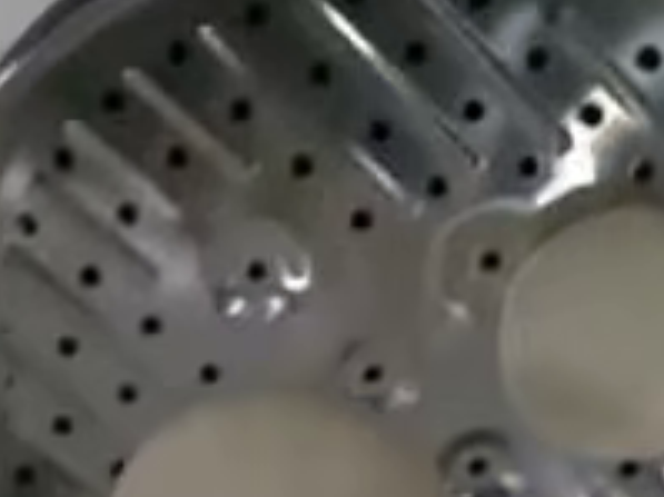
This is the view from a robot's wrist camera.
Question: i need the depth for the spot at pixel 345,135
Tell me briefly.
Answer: The depth is 32.9 centimetres.

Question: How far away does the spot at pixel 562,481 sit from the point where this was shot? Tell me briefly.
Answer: It's about 37.7 centimetres away.

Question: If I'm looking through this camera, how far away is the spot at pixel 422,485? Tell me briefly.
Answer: About 22.8 centimetres.

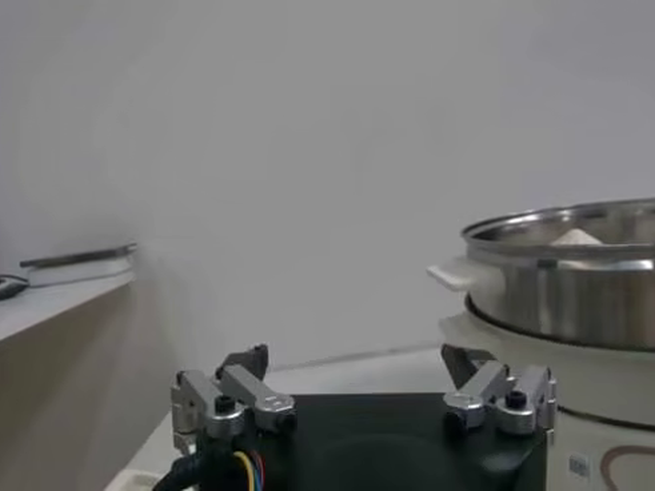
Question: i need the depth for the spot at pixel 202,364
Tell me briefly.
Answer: The depth is 75.0 centimetres.

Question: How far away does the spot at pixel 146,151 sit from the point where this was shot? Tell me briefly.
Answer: It's about 69.8 centimetres away.

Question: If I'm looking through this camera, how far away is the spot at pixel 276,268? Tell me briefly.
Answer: About 72.4 centimetres.

